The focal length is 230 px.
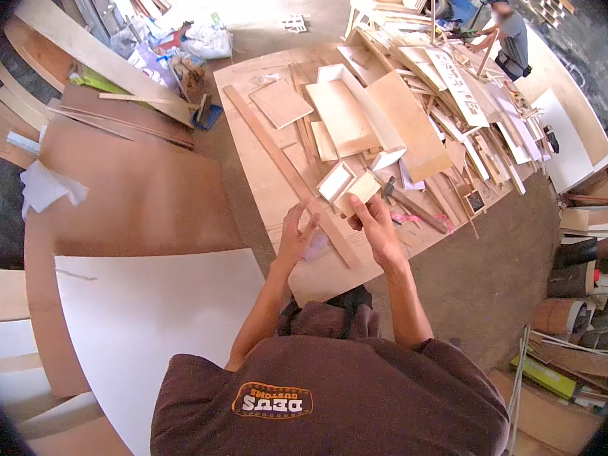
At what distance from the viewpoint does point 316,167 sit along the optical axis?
0.84 metres

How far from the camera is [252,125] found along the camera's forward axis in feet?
2.89

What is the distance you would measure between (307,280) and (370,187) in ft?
1.39

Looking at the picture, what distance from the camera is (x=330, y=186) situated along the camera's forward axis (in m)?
0.78

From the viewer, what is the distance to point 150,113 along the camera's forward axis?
127.4 cm

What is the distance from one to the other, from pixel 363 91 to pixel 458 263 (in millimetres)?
1319

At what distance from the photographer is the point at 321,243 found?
758mm

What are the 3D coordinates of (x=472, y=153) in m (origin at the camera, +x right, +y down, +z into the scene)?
(0.812, -0.354, 0.866)

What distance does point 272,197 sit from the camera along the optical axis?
2.654 ft

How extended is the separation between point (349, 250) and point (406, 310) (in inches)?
15.95

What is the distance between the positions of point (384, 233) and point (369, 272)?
39.9 cm

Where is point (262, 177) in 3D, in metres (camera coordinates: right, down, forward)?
(-0.151, -0.182, 0.827)

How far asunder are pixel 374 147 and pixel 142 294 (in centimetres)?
102.5

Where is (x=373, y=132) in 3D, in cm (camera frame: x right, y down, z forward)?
(28.4, -38.7, 86.2)

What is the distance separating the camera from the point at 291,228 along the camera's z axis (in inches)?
20.11

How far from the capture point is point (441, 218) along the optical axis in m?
0.82

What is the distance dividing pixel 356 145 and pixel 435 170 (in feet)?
1.05

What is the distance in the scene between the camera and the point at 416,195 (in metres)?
0.83
